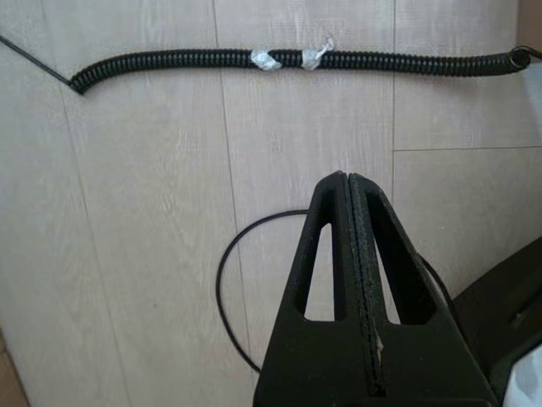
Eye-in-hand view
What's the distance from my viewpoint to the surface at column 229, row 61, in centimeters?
Around 51.5 cm.
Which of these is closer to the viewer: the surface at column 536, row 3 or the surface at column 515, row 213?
The surface at column 536, row 3 is the nearer one.
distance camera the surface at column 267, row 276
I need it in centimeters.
I'd say 62.9 cm.
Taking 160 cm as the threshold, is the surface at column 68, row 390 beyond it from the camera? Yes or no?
No.
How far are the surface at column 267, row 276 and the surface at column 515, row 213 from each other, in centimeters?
Best guess: 33.8 cm.
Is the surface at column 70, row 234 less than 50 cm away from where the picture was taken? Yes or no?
No.
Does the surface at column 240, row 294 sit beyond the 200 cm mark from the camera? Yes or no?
No.
